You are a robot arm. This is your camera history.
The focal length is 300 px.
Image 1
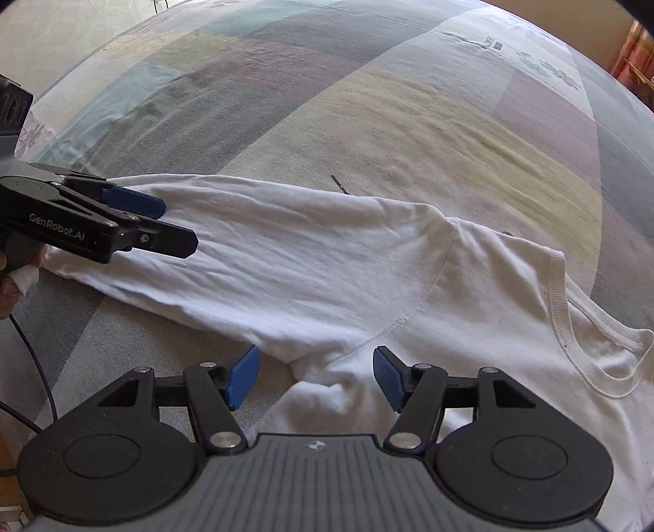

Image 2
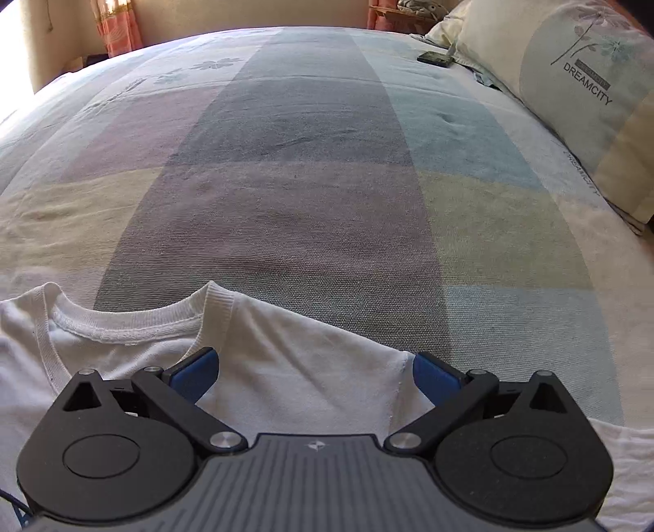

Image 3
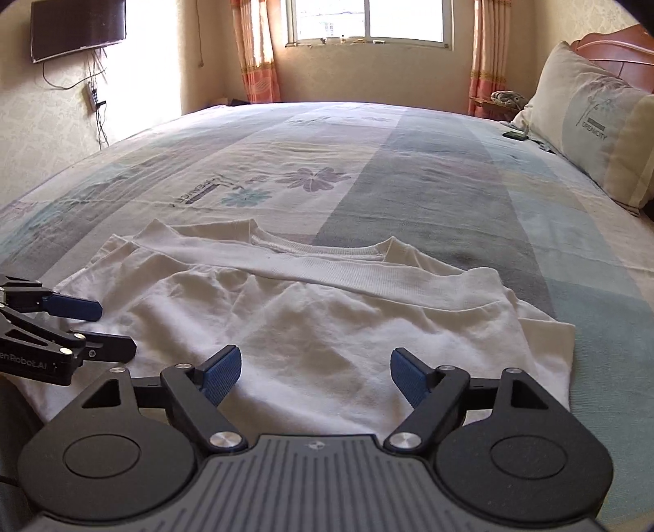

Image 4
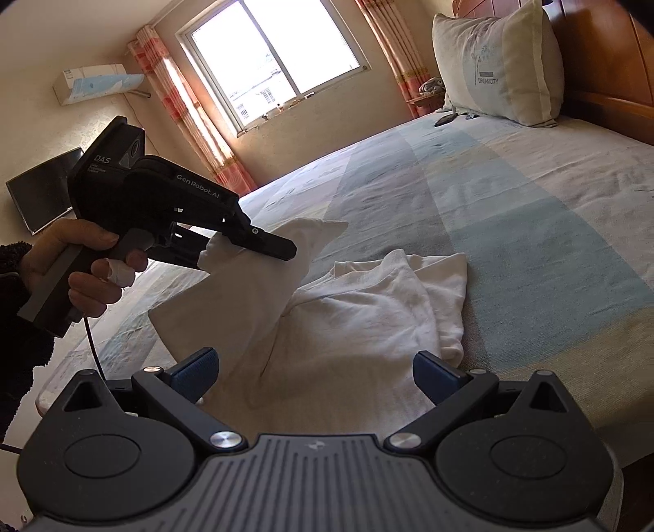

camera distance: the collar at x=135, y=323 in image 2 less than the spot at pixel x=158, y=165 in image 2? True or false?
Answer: True
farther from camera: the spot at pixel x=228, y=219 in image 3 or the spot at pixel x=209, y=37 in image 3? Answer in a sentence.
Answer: The spot at pixel x=209, y=37 in image 3 is deeper.
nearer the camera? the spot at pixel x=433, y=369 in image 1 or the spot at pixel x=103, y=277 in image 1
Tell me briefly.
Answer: The spot at pixel x=433, y=369 in image 1.
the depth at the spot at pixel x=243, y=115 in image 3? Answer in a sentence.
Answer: That's 108.3cm.
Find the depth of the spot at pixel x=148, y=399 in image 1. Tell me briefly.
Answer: Roughly 6.8cm.
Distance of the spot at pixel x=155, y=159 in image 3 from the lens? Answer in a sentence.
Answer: I'd estimate 64.1cm.
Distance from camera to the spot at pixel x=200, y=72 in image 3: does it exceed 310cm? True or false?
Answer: False
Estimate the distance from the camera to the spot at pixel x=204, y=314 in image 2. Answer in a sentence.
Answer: I'd estimate 15.9cm.
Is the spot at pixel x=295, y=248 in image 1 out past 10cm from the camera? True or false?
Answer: True
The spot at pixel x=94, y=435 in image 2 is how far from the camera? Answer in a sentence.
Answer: I'd say 4.6cm.
